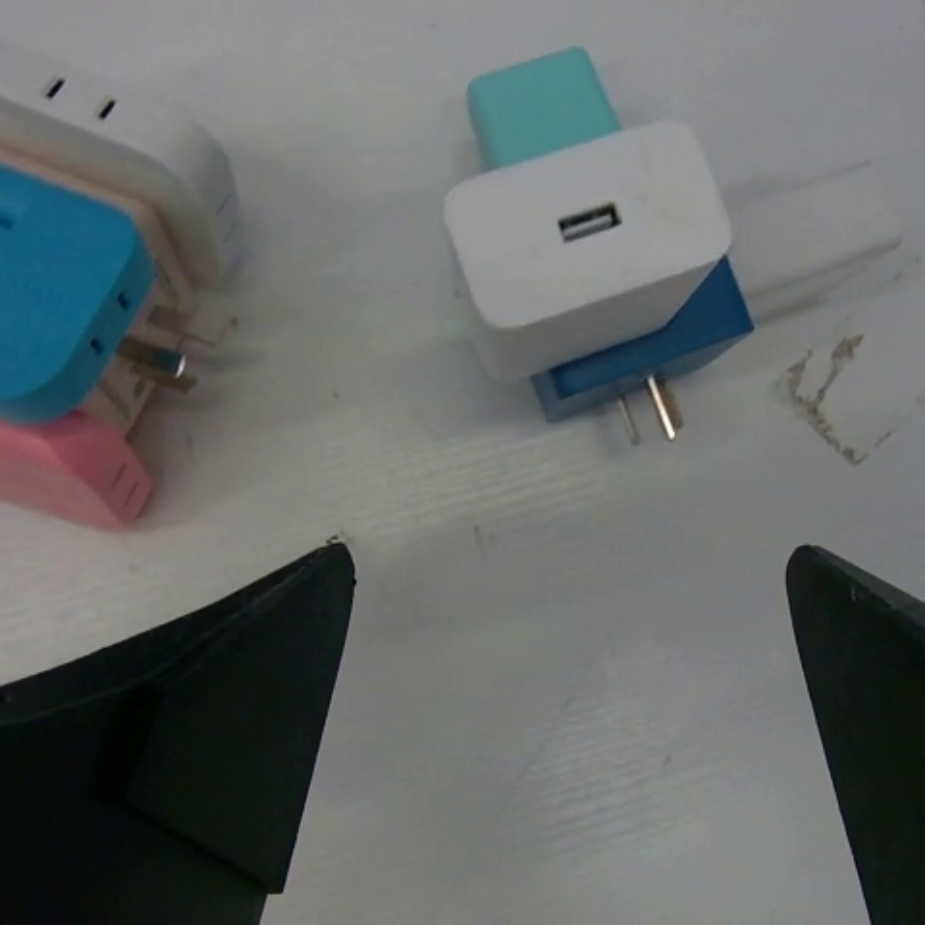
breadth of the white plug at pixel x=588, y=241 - 0.054 meters.
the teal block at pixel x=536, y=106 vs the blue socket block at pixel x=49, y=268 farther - The teal block.
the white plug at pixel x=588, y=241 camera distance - 0.148 meters.
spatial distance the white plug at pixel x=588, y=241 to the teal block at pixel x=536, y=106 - 0.104 meters.
